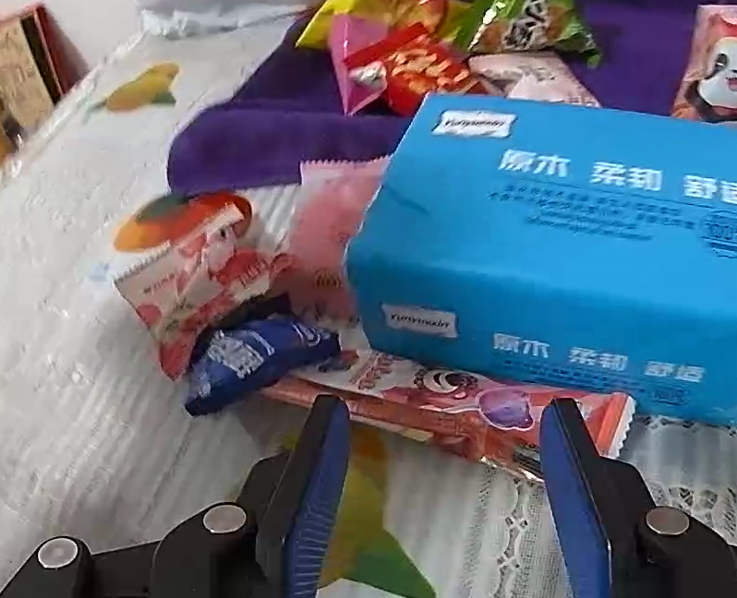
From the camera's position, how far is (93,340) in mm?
248

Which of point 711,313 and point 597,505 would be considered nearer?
point 597,505

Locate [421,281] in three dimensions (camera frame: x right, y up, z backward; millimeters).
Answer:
(15, 5, -160)

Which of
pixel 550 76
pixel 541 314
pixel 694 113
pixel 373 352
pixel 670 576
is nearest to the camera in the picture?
pixel 670 576

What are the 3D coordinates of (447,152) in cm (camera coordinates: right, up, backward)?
(2.5, 4.7, -17.8)

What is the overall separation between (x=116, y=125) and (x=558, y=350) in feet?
1.13

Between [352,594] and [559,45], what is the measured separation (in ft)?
0.93

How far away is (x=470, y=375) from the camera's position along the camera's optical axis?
0.17 metres

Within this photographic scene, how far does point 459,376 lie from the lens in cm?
17.5

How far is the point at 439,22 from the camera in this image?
284 mm

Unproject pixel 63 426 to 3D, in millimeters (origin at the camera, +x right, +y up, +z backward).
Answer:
(-135, -57, -220)

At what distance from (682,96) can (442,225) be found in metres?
0.16

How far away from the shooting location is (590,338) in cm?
15.0

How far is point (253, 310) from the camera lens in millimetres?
211

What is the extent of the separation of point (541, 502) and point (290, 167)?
19.0cm

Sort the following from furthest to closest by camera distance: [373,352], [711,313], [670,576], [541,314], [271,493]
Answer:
[373,352] > [541,314] > [711,313] > [271,493] > [670,576]

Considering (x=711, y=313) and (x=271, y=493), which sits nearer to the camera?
(x=271, y=493)

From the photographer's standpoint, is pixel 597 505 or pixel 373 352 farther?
pixel 373 352

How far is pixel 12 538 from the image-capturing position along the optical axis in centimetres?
19.0

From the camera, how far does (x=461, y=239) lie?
15.7 centimetres

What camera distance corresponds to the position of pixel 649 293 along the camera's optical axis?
132 millimetres

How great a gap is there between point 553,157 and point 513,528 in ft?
0.38

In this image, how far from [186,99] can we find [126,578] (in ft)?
1.17
